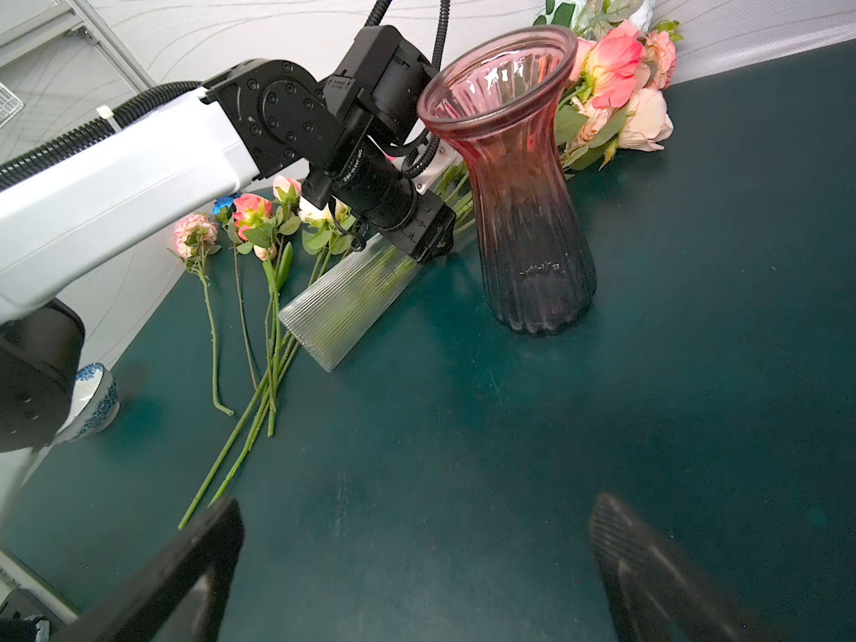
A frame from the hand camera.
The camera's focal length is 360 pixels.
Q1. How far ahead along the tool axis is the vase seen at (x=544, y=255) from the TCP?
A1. About 8.6 in along the axis.

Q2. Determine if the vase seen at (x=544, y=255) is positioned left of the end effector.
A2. No

